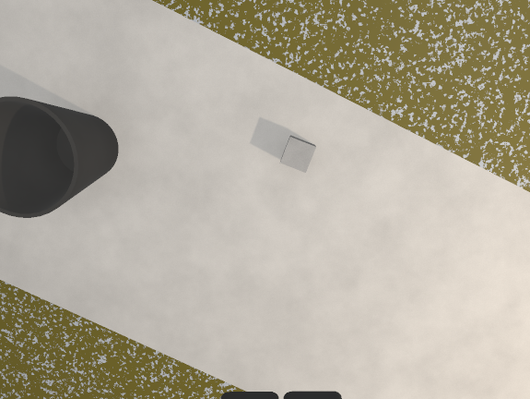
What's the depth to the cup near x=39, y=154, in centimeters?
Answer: 38.4 centimeters
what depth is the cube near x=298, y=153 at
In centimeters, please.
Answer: 37.4 centimeters
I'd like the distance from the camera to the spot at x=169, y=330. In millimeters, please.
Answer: 441 millimeters
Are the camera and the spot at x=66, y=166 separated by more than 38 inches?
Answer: no
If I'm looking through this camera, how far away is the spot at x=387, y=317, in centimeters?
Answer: 42.4 centimeters
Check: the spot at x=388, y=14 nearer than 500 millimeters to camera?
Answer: yes
